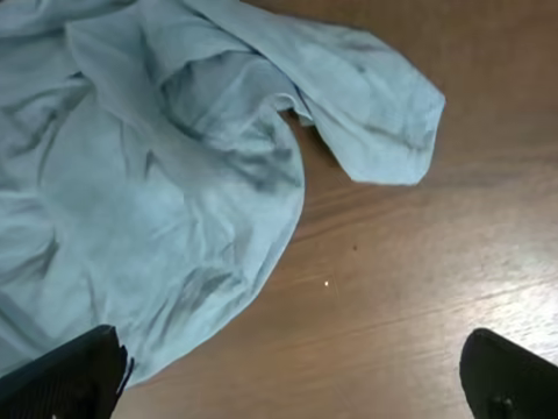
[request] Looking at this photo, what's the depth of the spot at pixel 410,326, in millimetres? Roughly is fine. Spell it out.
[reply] Two hundred fifty-five millimetres
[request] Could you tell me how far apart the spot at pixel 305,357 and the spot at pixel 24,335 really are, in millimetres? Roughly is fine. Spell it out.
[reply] Two hundred two millimetres
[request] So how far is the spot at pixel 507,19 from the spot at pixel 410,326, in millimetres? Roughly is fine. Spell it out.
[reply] Two hundred five millimetres
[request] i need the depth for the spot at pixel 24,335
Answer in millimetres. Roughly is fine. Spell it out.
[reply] Two hundred seventy-five millimetres
